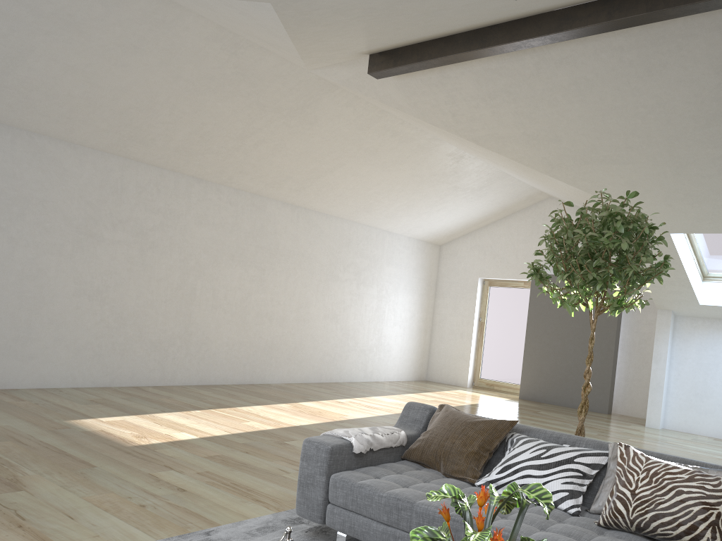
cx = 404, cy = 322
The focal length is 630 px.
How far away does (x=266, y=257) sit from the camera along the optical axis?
9297 millimetres

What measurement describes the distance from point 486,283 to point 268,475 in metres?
8.50

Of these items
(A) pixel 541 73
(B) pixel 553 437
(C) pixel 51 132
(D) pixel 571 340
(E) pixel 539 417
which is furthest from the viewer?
(D) pixel 571 340

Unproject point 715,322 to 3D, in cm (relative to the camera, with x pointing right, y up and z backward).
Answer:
(436, 0, -877)

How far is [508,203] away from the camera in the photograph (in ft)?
36.9

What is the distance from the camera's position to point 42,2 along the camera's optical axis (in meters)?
5.10

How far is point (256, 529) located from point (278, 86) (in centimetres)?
506

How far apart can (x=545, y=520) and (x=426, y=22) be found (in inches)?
142

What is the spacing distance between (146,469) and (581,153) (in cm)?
495

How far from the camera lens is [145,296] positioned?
25.8 ft

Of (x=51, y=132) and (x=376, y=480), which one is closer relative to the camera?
(x=376, y=480)

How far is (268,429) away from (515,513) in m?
3.77

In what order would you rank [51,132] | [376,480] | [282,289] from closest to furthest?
[376,480] → [51,132] → [282,289]

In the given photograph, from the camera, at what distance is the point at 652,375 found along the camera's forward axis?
9.09 m

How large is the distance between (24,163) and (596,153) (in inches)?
236

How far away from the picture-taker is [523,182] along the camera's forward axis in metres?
10.5

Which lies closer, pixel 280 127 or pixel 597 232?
pixel 597 232

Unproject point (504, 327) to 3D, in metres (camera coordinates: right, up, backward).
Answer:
(1.92, -0.09, -12.00)

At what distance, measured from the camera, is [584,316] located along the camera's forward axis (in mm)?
10486

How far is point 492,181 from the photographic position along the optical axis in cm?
1020

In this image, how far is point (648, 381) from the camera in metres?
10.1

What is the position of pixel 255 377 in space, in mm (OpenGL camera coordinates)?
(-2218, -818, -9330)
